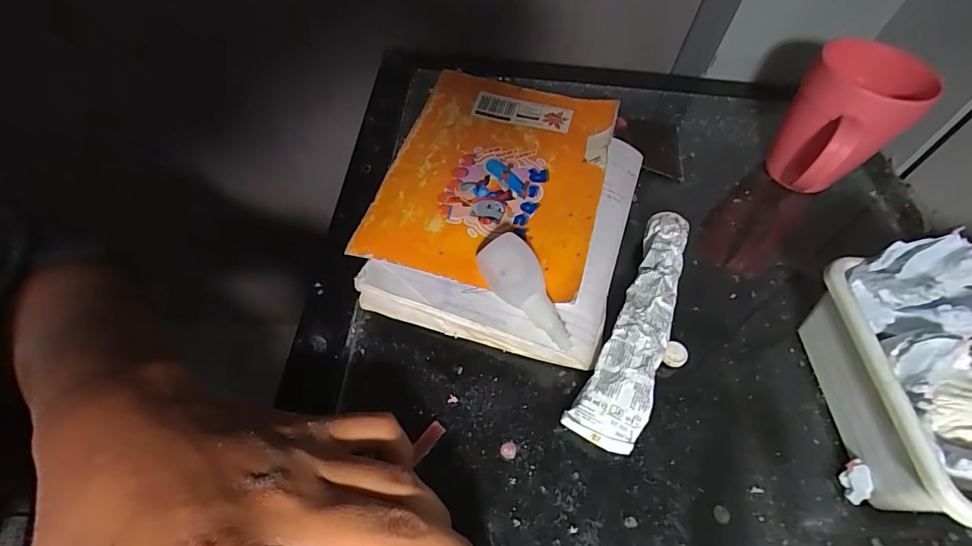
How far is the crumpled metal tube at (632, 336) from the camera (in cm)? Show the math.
Endpoints: (689, 224), (591, 443)
Actual span ≈ 15.5 cm
Span in pixels = sqrt((689 - 591)^2 + (443 - 224)^2) = 240 px
Focal length ≈ 450 px
Depth = focal length * actual span / span in pixels = 450 * 15.5 / 240 = 29.1 cm
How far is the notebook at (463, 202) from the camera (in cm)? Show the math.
Endpoints: (521, 87), (462, 339)
Actual span ≈ 19.7 cm
Span in pixels = sqrt((521 - 462)^2 + (339 - 87)^2) = 259 px
Depth = focal length * actual span / span in pixels = 450 * 19.7 / 259 = 34.2 cm
